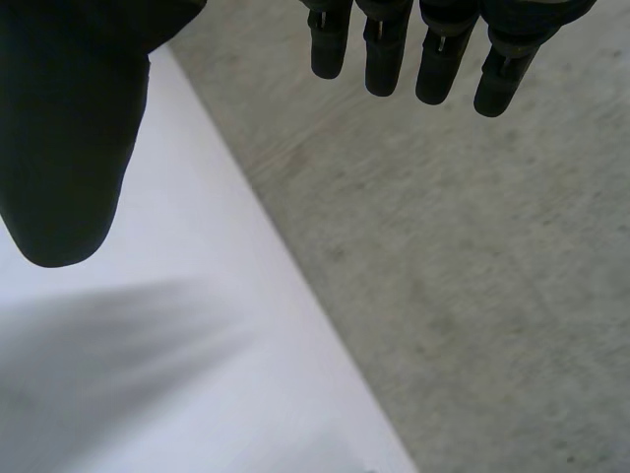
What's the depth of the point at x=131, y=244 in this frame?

About 0.330 m

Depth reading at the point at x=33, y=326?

About 0.220 m

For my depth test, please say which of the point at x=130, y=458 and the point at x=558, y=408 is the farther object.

The point at x=558, y=408

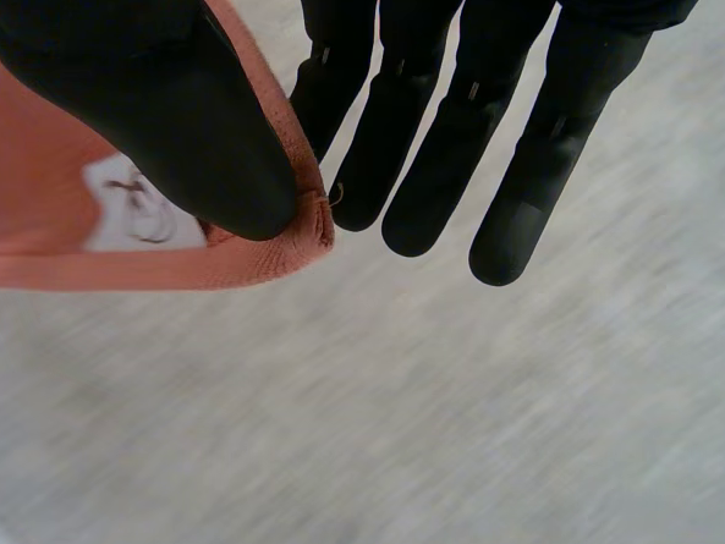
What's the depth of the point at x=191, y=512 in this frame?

About 0.516 m

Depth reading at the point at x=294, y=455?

About 0.545 m

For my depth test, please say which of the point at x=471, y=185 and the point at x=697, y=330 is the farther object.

The point at x=697, y=330

